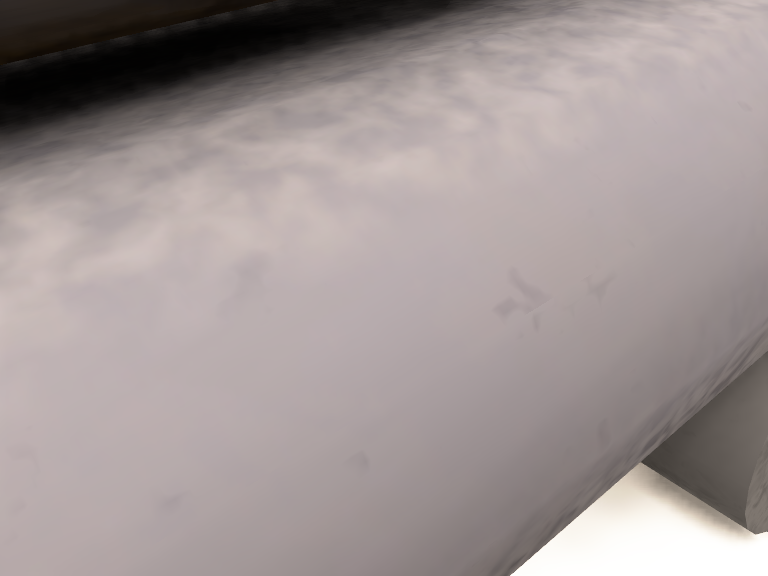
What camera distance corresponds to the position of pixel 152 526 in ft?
0.914

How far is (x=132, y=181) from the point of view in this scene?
38.4 centimetres

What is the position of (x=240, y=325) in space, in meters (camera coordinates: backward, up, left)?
(-0.325, -0.021, 0.079)

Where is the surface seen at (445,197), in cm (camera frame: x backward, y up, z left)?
(-39.7, 6.1, -4.2)

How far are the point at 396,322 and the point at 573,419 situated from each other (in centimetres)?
16.1

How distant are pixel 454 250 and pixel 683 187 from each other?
0.218 metres

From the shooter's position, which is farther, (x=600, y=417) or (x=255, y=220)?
(x=600, y=417)

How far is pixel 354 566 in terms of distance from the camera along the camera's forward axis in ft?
1.104

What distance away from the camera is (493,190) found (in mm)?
411

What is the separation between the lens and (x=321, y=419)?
320 millimetres

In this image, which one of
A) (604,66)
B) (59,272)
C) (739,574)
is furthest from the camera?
(739,574)

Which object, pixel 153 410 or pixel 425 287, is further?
pixel 425 287

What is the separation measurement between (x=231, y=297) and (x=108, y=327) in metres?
0.064

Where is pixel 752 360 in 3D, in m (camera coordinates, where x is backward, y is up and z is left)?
(-0.648, -0.080, -0.406)

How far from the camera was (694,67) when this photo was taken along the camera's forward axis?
0.528 meters

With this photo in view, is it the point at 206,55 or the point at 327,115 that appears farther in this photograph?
the point at 206,55

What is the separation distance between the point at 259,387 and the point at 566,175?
0.894 ft

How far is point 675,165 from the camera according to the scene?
0.475 m

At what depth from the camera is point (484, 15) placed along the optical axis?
68.1 cm

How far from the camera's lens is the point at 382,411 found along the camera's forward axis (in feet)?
1.095

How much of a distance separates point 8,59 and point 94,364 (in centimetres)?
32.1

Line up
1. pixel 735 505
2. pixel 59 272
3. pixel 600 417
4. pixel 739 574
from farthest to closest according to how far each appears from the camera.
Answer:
pixel 739 574
pixel 735 505
pixel 600 417
pixel 59 272

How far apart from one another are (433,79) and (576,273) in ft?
0.679
